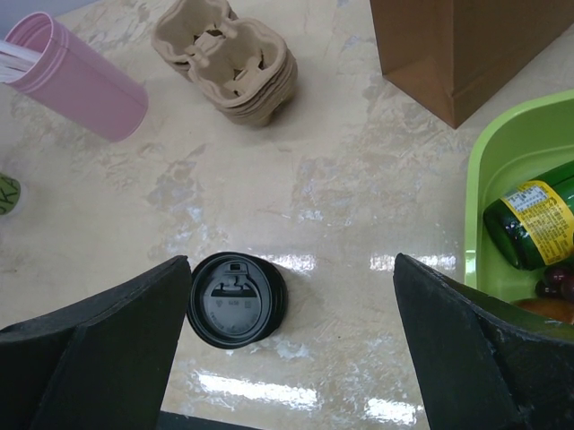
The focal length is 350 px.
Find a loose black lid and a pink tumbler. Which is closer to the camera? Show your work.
Loose black lid: at (235, 300), depth ~ 35.0 cm
Pink tumbler: at (76, 75), depth ~ 44.8 cm
Comparison: 35.0 < 44.8
Closer: loose black lid
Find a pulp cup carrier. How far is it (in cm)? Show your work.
Pixel: (229, 58)
Edges: (199, 86), (258, 20)
Apparent span = sqrt((258 - 199)**2 + (86 - 20)**2) = 89 px
Real span ~ 10.1 cm
Depth = focal length * real span / apparent span = 350 * 10.1 / 89 = 39.7 cm
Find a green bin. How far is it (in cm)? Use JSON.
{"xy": [502, 171], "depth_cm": 32.6}
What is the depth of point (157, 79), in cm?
56.3
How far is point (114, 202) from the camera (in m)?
0.525
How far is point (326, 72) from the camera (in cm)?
44.5
